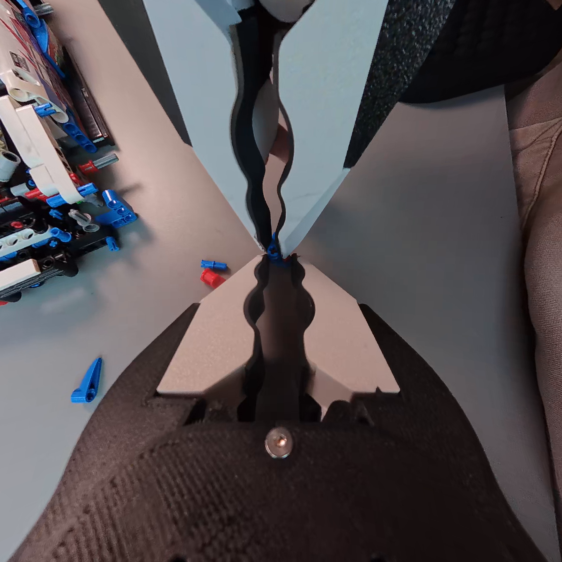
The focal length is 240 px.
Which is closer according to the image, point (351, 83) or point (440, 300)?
point (351, 83)

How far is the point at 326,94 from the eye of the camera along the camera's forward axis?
2.69 inches

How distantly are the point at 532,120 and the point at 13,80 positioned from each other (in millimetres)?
346

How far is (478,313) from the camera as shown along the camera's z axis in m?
0.152

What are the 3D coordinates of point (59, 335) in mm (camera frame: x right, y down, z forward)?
(-130, 32, 138)

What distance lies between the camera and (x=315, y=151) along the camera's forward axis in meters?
0.081

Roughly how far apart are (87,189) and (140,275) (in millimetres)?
53

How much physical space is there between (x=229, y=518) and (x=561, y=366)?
6.83 inches

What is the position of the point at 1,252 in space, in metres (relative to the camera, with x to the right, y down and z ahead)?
(-0.153, -0.015, 0.129)

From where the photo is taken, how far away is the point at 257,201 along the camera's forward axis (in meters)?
0.111

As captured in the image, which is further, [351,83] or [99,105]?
[99,105]

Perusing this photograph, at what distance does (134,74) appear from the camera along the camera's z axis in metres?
0.189

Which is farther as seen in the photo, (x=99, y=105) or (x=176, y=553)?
(x=99, y=105)

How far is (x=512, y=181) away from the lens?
17.7 centimetres

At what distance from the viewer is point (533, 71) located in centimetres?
20.1

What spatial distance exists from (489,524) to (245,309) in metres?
0.078

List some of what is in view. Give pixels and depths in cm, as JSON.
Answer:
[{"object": "blue pin", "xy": [214, 264], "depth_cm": 14.8}, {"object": "grey table", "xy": [410, 258], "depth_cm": 16.0}, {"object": "blue pointed panel", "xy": [88, 382], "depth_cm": 12.7}]

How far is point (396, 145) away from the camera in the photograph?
18.2cm
